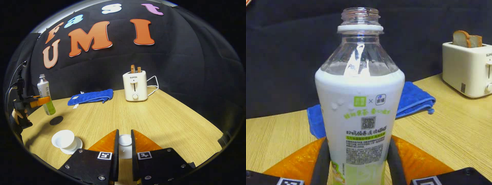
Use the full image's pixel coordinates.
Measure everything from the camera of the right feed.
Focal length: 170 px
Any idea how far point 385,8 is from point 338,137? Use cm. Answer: I'd say 43.6 centimeters.
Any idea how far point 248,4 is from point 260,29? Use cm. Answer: I'd say 9.0 centimeters.
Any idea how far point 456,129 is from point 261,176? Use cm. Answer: I'd say 34.5 centimeters.
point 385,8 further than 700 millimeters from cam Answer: no
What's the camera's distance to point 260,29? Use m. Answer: It's about 0.322 meters away.
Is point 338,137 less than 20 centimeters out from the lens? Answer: yes
